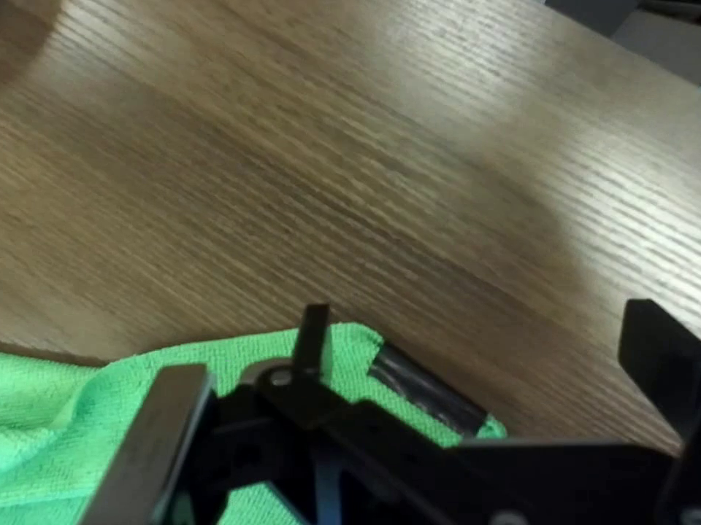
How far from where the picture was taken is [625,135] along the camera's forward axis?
8.14 inches

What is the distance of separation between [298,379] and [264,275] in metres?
0.127

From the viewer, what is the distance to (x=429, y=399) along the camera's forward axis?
0.217m

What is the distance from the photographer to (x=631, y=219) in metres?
0.207

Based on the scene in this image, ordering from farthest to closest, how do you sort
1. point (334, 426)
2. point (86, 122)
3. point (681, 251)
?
point (86, 122), point (681, 251), point (334, 426)

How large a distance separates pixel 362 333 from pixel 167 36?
0.509ft

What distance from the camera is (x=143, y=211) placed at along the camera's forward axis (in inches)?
9.65

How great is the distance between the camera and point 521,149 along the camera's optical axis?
0.214 m

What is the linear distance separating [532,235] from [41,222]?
0.714 feet

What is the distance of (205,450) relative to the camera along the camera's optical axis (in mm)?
104

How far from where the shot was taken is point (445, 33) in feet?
0.720

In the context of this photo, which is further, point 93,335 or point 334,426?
point 93,335

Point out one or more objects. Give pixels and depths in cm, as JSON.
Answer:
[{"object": "table", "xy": [360, 181], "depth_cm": 22.7}, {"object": "green towel", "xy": [89, 424], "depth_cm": 24.3}]

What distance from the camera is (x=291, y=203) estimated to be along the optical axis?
0.764 ft

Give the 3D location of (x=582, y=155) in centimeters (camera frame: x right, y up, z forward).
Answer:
(9.4, 4.3, 21.0)

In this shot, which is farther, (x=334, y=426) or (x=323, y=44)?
(x=323, y=44)

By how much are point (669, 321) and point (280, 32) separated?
0.188 m

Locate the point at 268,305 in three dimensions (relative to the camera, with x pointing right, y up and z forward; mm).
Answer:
(-35, -19, 236)
